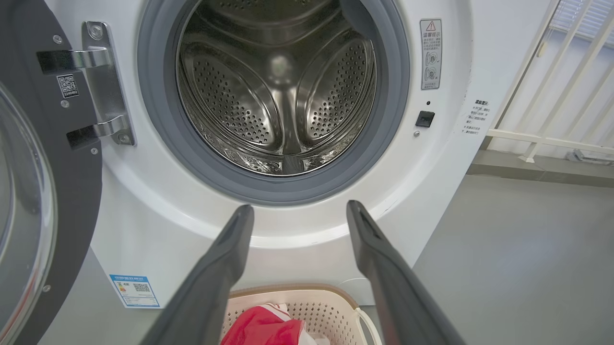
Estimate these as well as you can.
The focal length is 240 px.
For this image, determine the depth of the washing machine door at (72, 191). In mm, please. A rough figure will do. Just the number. 223
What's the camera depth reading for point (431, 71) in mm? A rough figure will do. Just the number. 284
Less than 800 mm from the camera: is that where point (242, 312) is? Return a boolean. True
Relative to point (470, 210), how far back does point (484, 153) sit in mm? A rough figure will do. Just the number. 238
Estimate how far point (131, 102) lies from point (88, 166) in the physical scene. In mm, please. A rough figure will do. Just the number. 82
